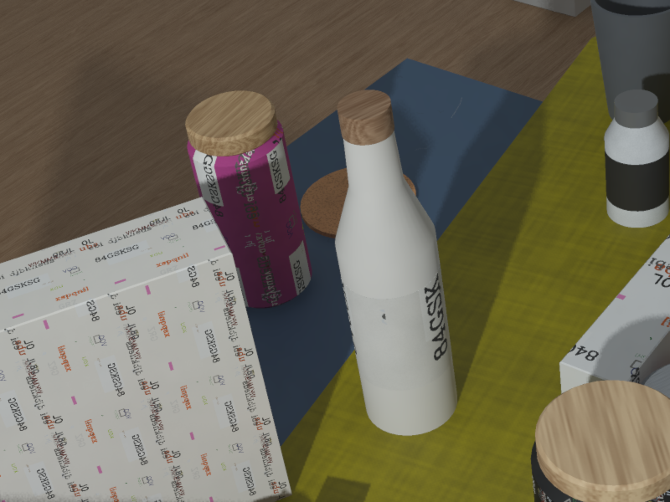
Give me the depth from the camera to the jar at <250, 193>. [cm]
94
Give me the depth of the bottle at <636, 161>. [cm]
98
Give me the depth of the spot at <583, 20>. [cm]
271
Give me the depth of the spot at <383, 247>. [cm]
80
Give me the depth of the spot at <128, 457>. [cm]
80
